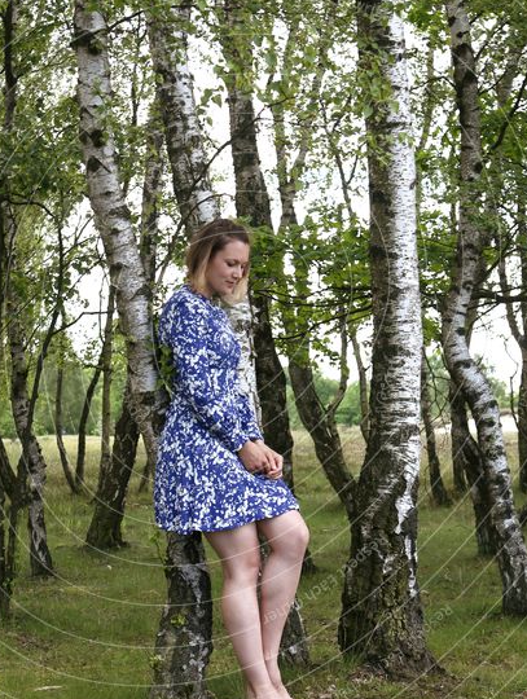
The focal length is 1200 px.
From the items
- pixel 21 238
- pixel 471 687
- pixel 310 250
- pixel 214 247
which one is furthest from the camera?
pixel 21 238

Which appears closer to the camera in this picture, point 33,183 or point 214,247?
point 214,247

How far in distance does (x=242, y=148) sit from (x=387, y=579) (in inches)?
207

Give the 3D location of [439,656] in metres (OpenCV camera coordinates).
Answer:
(1.35, 2.35, 9.22)

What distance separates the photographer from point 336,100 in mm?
7781

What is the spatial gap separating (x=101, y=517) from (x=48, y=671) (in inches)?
299

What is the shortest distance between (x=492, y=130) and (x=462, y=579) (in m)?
5.17

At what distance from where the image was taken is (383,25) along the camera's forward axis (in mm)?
8244

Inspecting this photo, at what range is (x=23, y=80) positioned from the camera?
15420mm

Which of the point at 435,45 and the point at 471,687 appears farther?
the point at 435,45

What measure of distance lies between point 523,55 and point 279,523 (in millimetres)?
8302

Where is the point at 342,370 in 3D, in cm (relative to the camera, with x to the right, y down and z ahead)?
(111, 30, 1685)

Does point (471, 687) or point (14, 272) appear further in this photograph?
point (14, 272)

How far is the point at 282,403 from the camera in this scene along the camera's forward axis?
38.0ft

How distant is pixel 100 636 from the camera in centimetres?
1123

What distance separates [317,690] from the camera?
7.63m

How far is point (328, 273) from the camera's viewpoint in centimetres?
1198

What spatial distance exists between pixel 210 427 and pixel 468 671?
10.3 feet

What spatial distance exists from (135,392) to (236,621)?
1587mm

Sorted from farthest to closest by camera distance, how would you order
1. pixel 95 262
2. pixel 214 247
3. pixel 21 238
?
pixel 21 238 → pixel 95 262 → pixel 214 247

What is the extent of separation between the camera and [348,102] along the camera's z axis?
8135 mm

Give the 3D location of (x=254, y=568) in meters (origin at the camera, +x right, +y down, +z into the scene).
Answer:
(-0.05, 1.22, 6.70)

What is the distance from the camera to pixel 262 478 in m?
6.83
